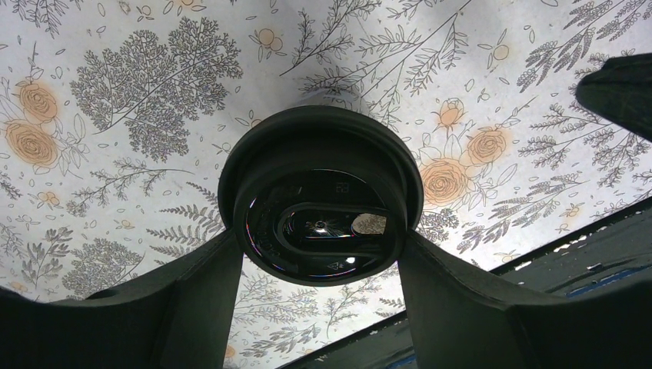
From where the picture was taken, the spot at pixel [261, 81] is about 8.9 in away.
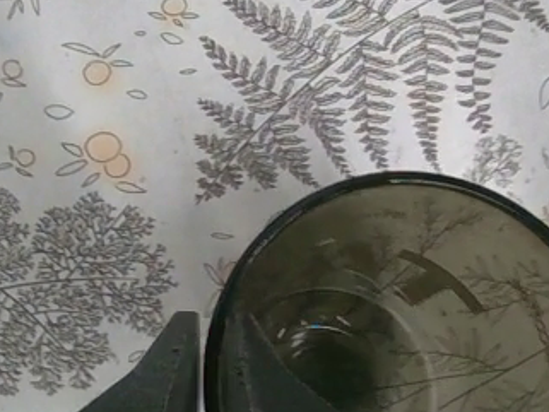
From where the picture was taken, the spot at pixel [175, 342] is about 4.8 in away.
